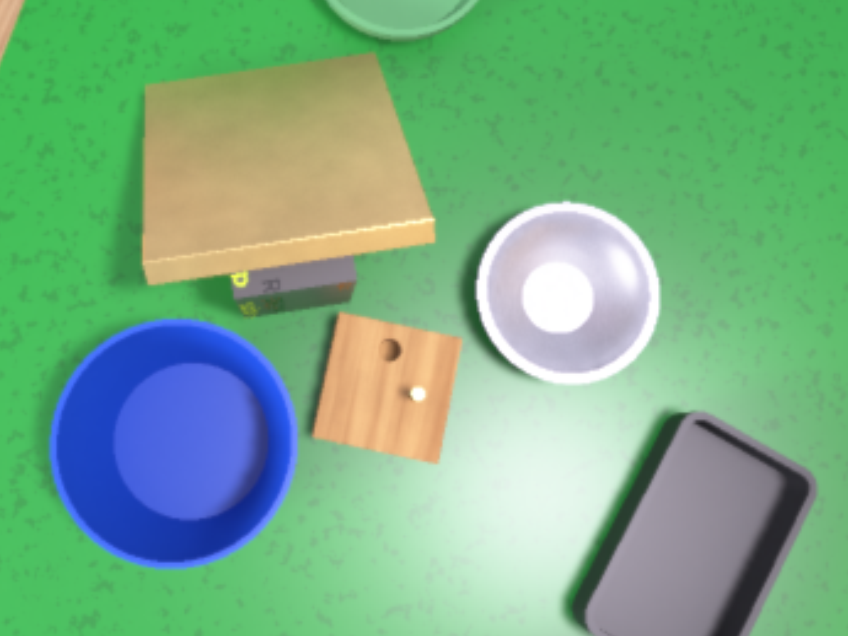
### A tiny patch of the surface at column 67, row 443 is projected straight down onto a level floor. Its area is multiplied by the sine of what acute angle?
10°

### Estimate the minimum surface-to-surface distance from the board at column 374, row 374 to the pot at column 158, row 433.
1.8cm

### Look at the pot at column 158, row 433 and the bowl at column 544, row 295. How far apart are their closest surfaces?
11.9cm

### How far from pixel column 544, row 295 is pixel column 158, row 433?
22.9cm

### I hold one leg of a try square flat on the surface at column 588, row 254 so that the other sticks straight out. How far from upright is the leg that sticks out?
27°

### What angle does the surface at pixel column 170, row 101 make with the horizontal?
41°

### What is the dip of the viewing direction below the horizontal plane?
81°

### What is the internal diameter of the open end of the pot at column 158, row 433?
11.2cm

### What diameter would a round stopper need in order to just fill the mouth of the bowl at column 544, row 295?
9.0cm

